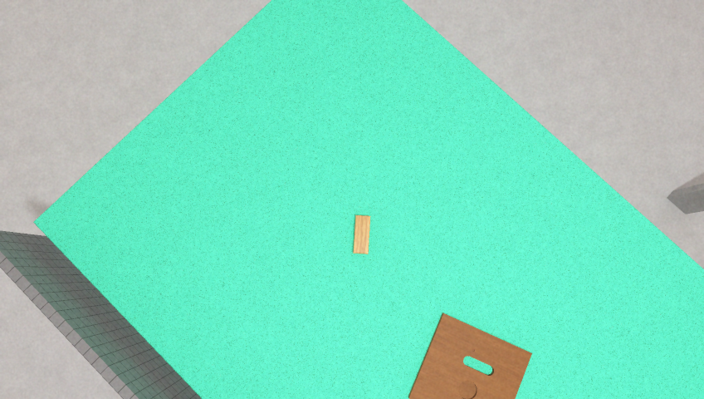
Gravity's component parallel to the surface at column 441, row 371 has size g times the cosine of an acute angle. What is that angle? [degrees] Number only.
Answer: 90
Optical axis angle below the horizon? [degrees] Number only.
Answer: 81
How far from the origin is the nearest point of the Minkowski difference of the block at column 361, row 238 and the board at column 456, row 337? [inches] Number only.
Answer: 8
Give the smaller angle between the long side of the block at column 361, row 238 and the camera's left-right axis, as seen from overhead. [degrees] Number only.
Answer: 86
